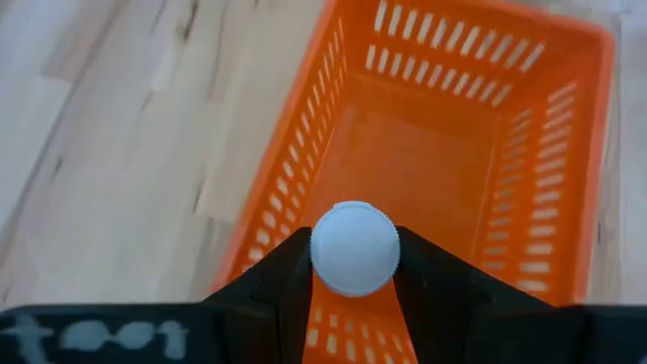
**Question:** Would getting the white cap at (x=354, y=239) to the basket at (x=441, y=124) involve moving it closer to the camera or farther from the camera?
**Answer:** farther

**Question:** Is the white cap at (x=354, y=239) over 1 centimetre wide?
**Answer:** yes

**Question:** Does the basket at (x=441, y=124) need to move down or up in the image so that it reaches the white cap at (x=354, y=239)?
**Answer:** down

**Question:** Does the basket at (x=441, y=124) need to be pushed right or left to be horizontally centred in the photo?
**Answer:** left

